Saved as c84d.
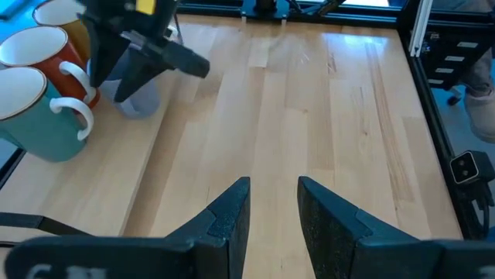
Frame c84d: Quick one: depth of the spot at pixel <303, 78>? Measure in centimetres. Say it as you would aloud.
fifty-seven centimetres
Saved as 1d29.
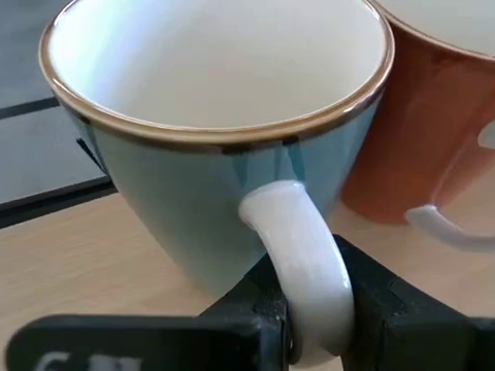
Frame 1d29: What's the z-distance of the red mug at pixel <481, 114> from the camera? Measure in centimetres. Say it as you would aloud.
ten centimetres
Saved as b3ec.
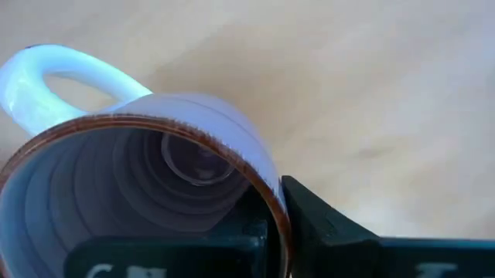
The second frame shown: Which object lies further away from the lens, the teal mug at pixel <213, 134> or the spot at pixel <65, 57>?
the spot at pixel <65, 57>
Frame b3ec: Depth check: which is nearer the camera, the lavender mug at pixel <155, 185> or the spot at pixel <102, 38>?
the lavender mug at pixel <155, 185>
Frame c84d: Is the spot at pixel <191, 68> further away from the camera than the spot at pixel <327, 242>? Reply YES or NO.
YES
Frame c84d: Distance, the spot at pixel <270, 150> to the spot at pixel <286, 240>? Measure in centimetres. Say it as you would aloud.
sixteen centimetres
